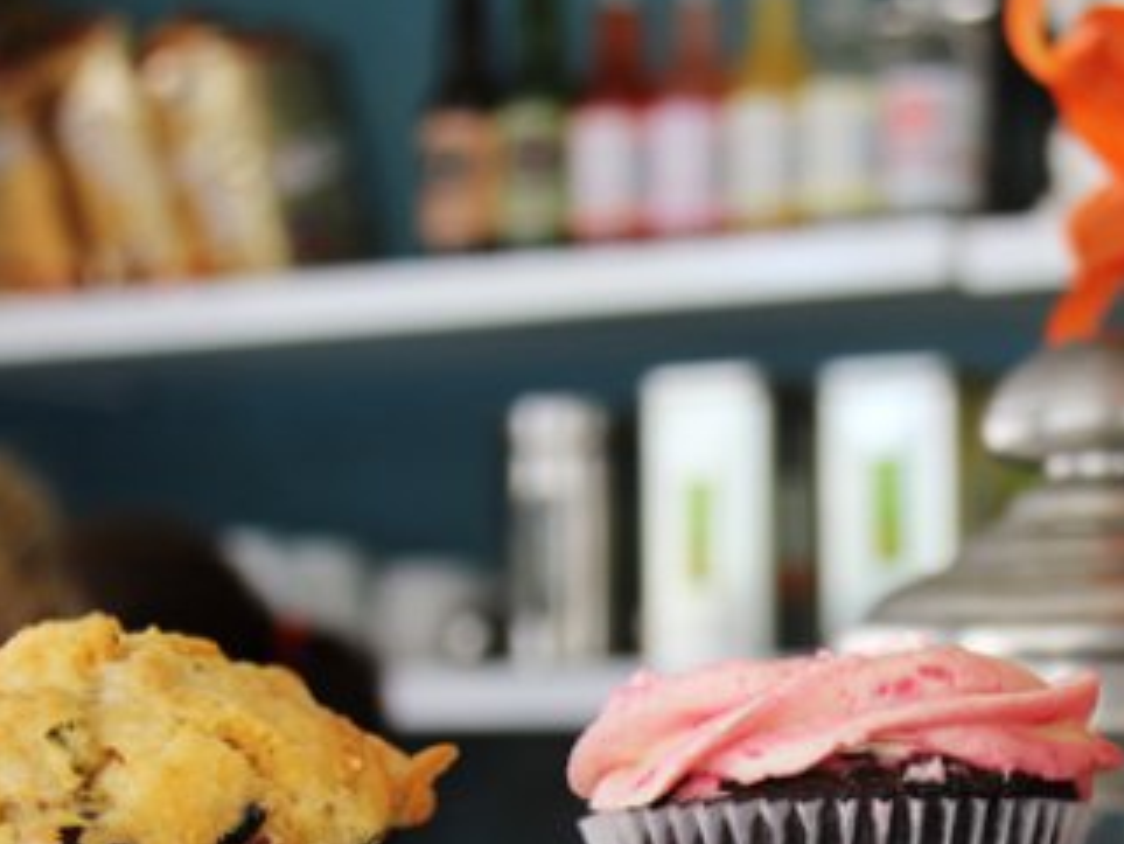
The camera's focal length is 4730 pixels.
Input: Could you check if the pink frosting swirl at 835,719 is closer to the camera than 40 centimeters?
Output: nope
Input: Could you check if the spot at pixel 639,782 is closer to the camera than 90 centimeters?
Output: yep
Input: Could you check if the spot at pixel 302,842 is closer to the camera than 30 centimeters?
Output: nope
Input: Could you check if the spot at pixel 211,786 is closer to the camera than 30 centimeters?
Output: nope
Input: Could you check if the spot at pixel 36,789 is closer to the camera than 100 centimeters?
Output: yep
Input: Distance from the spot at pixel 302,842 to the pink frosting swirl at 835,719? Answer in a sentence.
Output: Between the pink frosting swirl at 835,719 and the spot at pixel 302,842, the distance is 0.078 meters.
